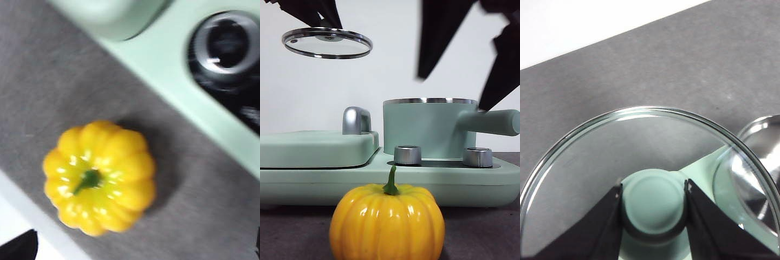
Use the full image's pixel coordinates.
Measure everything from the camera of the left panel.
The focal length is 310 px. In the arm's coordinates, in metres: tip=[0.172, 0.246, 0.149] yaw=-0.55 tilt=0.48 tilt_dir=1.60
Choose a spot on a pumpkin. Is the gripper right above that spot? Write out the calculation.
Pumpkin: pixel (101, 177)
Spot straight below the gripper: (191, 206)
Offset right in the picture ≈ -0.054 m
Offset up in the picture ≈ 0.022 m
Picture right, in the arm's axes = (cos(yaw), sin(yaw)) = (cos(-0.55), sin(-0.55)) = (0.853, -0.523)
Picture up, in the arm's axes = (-sin(yaw), cos(yaw)) = (0.523, 0.853)
Move = offset right × picture right + offset up × picture up = -0.054 × (0.853, -0.523) + 0.022 × (0.523, 0.853) = (-0.035, 0.047) m
Goal = tip + move = (0.172, 0.246) + (-0.035, 0.047) = (0.137, 0.293) m
Length of the move = √((-0.035)² + 0.047²) = 0.059 m
Lined up (within 0.02 m)? 0.059 ≥ 0.02, so no
